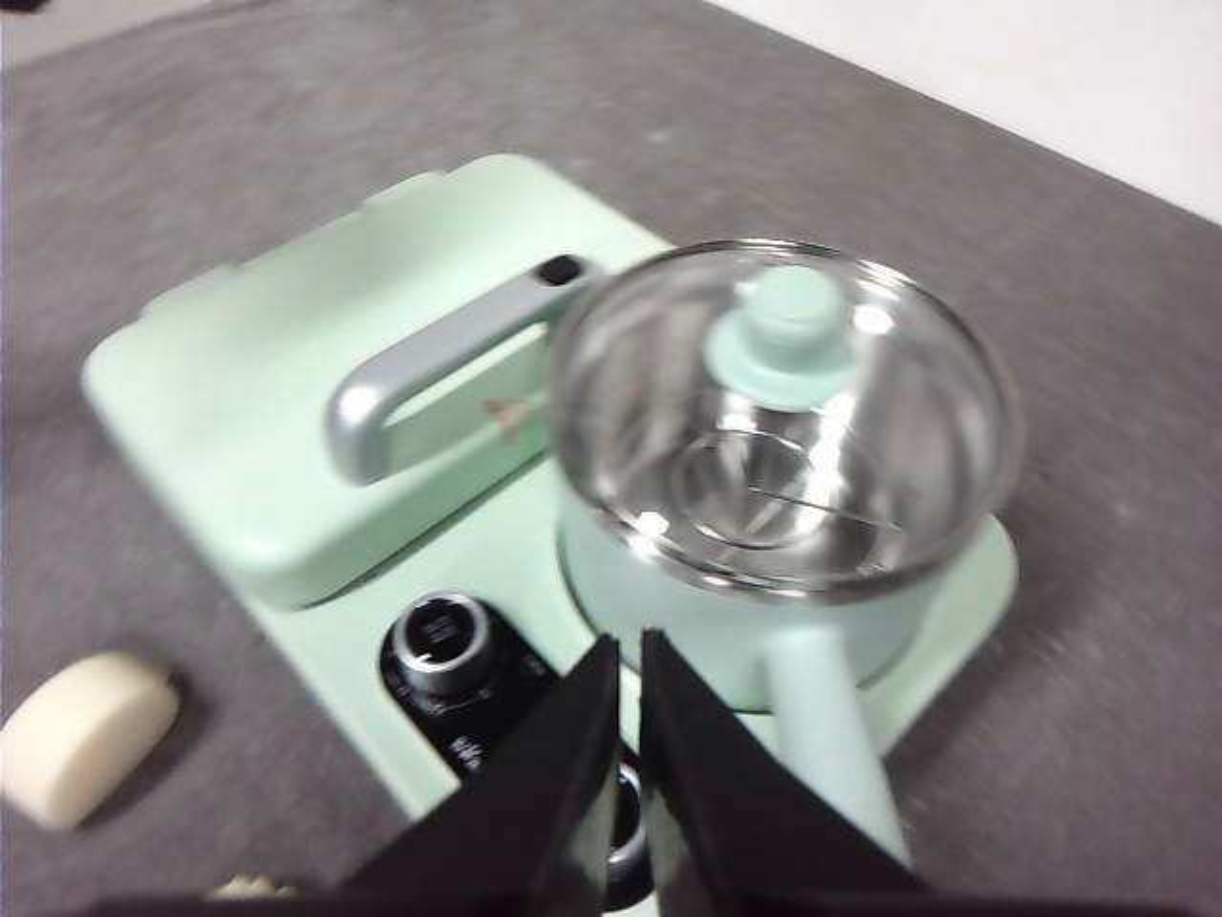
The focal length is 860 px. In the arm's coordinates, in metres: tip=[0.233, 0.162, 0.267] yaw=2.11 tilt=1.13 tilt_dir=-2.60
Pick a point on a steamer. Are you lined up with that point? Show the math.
Steamer: pixel (783, 430)
Spot straight below the gripper: below the picture
Error right in the picture: about 0.054 m
Error up in the picture: about 0.153 m
Picture right, in the arm's axes = (cos(yaw), sin(yaw)) = (cos(2.11), sin(2.11)) = (-0.513, 0.858)
Picture up, in the arm's axes = (-sin(yaw), cos(yaw)) = (-0.858, -0.513)
Move = error right * picture right + error up * picture up = 0.054 * (-0.513, 0.858) + 0.153 * (-0.858, -0.513) = (-0.159, -0.032) m
New position = tip + move = (0.233, 0.162) + (-0.159, -0.032) = (0.074, 0.130) m
Distance to move = sqrt((-0.159)^2 + (-0.032)^2) = 0.162 m
Lined up (within 0.02 m)? 0.162 >= 0.02, so no
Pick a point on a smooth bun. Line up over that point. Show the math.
Smooth bun: pixel (86, 734)
Spot straight below the gripper: below the picture
Error right in the picture: about -0.202 m
Error up in the picture: about 0.083 m
Picture right, in the arm's axes = (cos(yaw), sin(yaw)) = (cos(2.11), sin(2.11)) = (-0.513, 0.858)
Picture up, in the arm's axes = (-sin(yaw), cos(yaw)) = (-0.858, -0.513)
Move = error right * picture right + error up * picture up = -0.202 * (-0.513, 0.858) + 0.083 * (-0.858, -0.513) = (0.032, -0.216) m
New position = tip + move = (0.233, 0.162) + (0.032, -0.216) = (0.265, -0.054) m
Distance to move = sqrt(0.032^2 + (-0.216)^2) = 0.218 m
Lined up before moving (within 0.02 m)? 0.218 >= 0.02, so no
